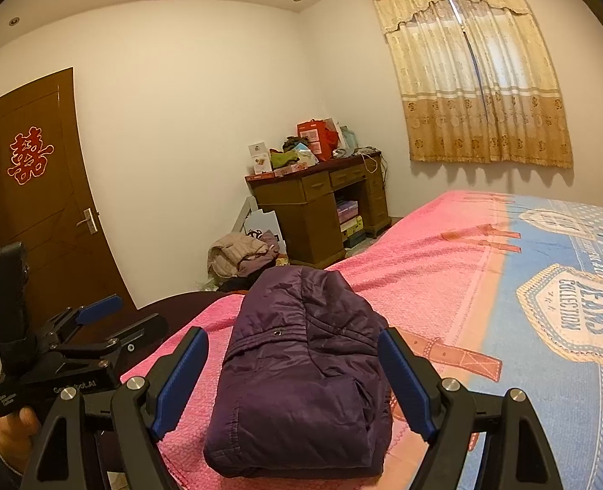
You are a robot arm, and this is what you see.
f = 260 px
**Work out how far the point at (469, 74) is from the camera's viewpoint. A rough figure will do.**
1.2 m

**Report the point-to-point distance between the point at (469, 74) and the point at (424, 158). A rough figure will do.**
0.8 m

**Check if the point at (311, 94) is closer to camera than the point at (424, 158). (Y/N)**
N

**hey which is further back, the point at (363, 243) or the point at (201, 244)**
the point at (363, 243)

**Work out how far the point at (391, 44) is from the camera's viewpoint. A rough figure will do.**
1.5 m

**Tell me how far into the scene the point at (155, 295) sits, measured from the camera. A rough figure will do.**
1.4 m

